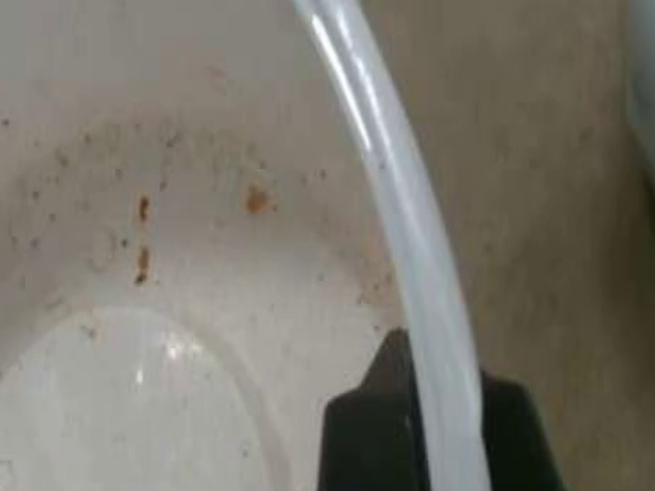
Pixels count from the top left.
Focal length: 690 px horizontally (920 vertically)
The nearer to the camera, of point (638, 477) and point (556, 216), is point (638, 477).
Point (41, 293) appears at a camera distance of 8.5 inches.
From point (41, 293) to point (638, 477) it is 24.4 inches.
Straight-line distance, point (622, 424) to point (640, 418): 0.7 inches.
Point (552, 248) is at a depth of 30.0 inches.
